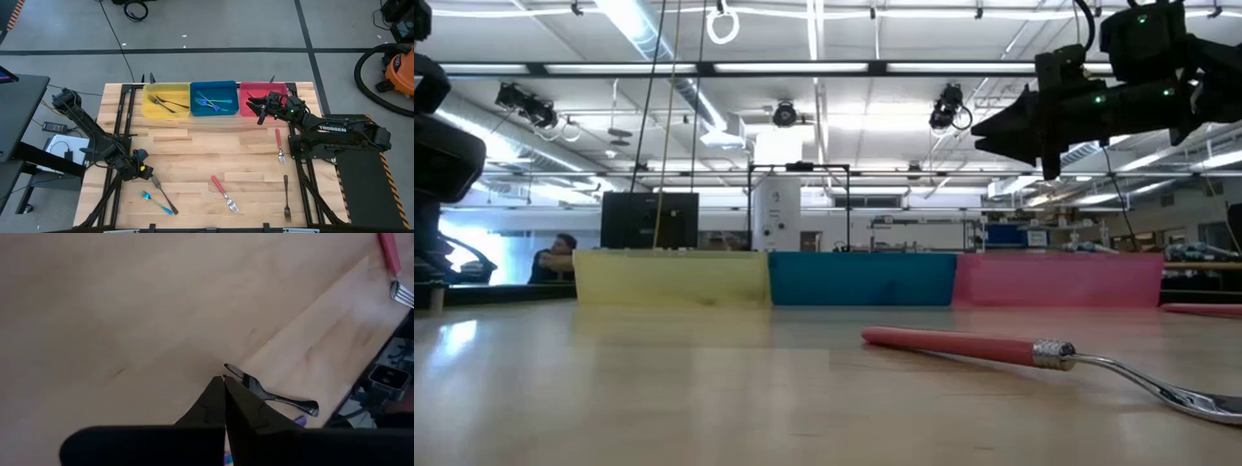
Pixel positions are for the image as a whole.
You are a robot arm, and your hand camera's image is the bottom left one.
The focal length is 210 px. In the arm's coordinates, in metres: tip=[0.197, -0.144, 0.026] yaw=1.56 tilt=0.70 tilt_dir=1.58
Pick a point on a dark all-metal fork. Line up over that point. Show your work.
Dark all-metal fork: pixel (274, 396)
Going straight down, the gripper lands at: (189, 367)
Offset right in the picture ≈ 0.096 m
Offset up in the picture ≈ -0.056 m
Picture right, in the arm's axes = (cos(yaw), sin(yaw)) = (cos(1.56), sin(1.56)) = (0.011, 1.000)
Picture up, in the arm's axes = (-sin(yaw), cos(yaw)) = (-1.000, 0.011)
Move = offset right × picture right + offset up × picture up = 0.096 × (0.011, 1.000) + (-0.056) × (-1.000, 0.011) = (0.057, 0.095) m
Target = tip + move = (0.197, -0.144) + (0.057, 0.095) = (0.254, -0.049) m
Distance to move = √(0.057² + 0.095²) = 0.111 m
Lined up already (within 0.02 m)? 0.111 ≥ 0.02, so no
